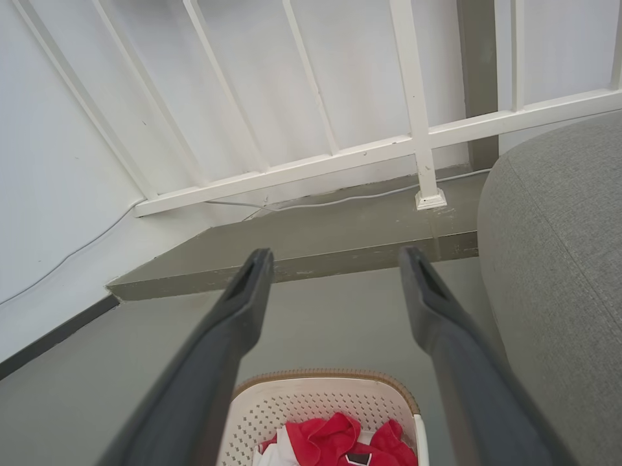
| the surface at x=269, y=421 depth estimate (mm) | 490 |
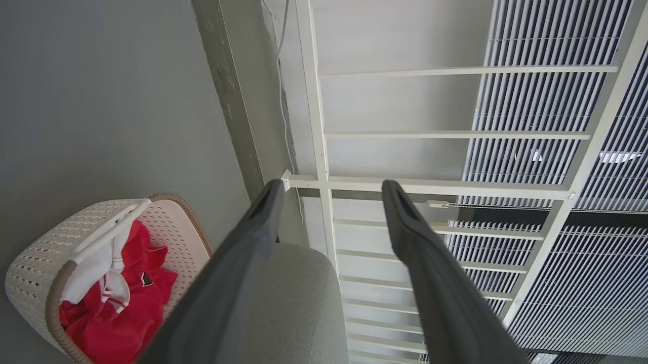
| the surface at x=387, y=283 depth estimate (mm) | 1166 |
